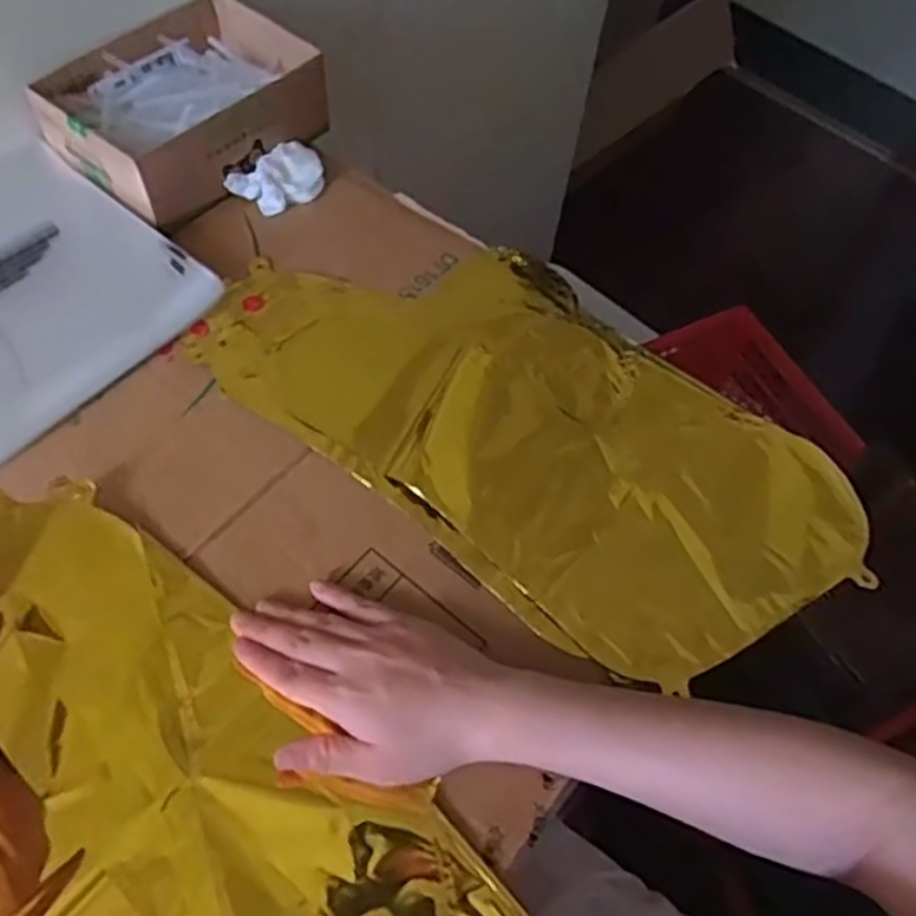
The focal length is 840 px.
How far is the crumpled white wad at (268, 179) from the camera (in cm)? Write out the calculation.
Edge pixels: (227, 190), (319, 155)
Real size ≈ 7.6 cm
Size in the image = √((319 - 227)² + (190 - 155)²) = 98 px
Depth = focal length · real size / size in the image = 840 · 7.6 / 98 = 65.1 cm
